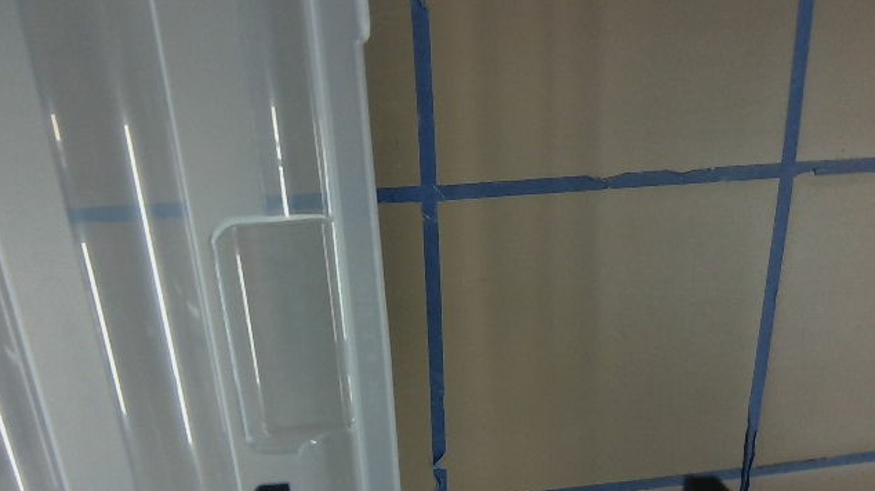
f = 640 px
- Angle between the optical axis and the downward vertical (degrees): 18
